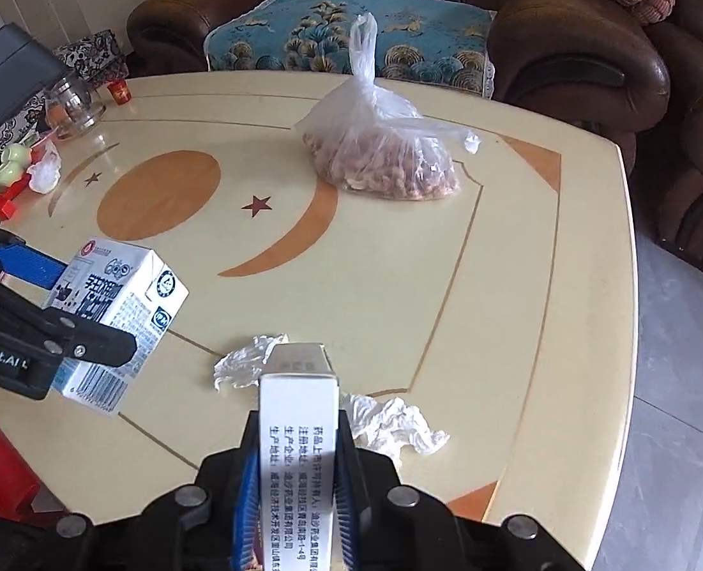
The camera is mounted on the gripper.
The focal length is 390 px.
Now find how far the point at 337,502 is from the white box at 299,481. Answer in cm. 1.2
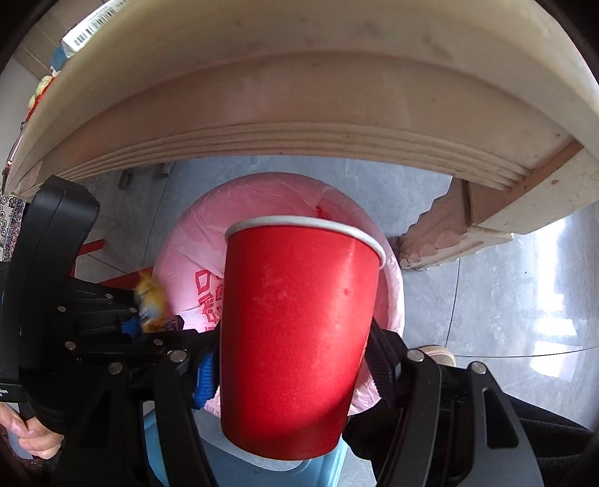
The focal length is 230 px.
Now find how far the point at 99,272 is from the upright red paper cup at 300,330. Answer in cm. 89.6
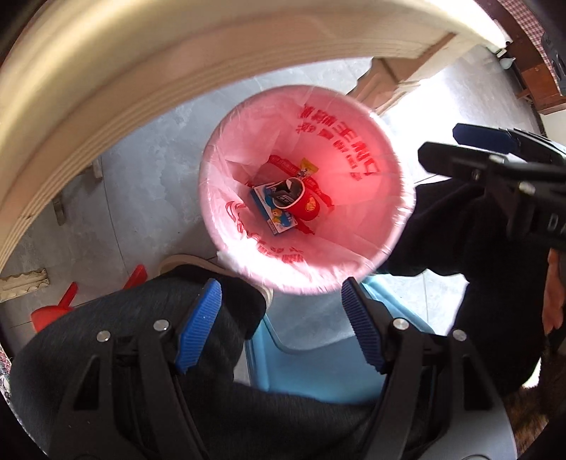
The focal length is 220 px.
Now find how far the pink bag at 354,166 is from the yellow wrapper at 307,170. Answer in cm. 13.3
